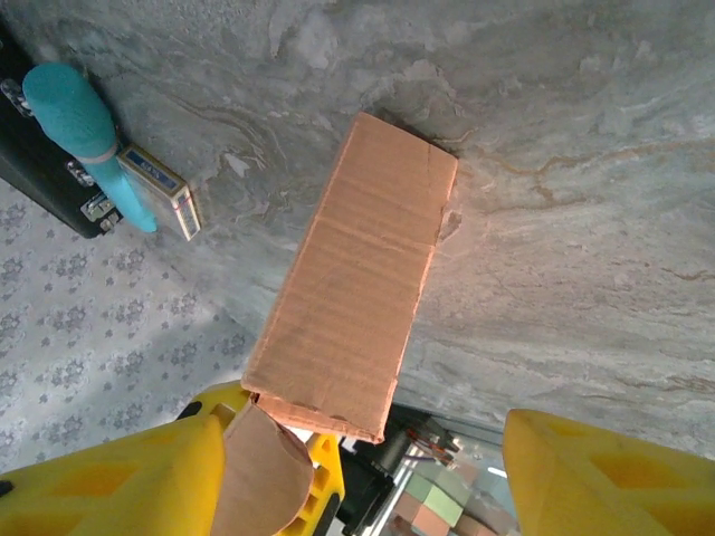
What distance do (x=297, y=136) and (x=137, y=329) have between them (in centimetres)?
65.6

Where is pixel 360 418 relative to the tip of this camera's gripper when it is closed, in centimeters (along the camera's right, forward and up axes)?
(-0.1, 2.9, -0.7)

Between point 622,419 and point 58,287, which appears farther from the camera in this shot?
point 58,287

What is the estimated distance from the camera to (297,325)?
0.417ft

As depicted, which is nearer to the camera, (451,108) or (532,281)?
(451,108)

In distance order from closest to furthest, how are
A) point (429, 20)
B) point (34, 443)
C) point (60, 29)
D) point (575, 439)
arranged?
1. point (575, 439)
2. point (429, 20)
3. point (60, 29)
4. point (34, 443)

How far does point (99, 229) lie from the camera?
1.633 feet

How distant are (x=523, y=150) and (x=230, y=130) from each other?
0.167 metres

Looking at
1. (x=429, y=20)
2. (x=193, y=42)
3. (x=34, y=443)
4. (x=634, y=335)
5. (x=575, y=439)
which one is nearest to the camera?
(x=575, y=439)

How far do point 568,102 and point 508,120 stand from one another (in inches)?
0.75

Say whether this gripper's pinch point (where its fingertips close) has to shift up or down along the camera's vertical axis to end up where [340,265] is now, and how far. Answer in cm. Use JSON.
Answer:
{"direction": "up", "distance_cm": 3.6}

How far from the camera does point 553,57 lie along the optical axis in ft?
0.369

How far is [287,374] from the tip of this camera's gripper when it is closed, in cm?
3.6

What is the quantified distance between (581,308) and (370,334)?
0.107 meters

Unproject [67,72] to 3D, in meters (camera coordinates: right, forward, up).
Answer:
(-0.193, 0.286, 0.130)

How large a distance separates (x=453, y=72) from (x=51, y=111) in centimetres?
27.7

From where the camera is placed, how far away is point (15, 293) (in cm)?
67.3

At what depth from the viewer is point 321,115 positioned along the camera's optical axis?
0.187 m

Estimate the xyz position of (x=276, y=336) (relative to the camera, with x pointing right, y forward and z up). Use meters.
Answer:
(-0.024, 0.125, -0.019)

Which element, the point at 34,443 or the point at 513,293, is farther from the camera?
the point at 34,443

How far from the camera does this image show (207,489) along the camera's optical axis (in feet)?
0.282

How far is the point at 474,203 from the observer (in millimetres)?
173

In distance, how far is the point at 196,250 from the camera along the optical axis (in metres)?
0.532

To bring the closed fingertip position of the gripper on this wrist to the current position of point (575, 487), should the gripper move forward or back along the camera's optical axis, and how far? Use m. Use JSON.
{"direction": "back", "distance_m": 0.029}

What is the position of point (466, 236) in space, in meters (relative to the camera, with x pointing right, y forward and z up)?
(0.047, 0.193, 0.014)

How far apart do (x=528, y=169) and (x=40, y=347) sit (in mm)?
785

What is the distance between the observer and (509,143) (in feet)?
0.463
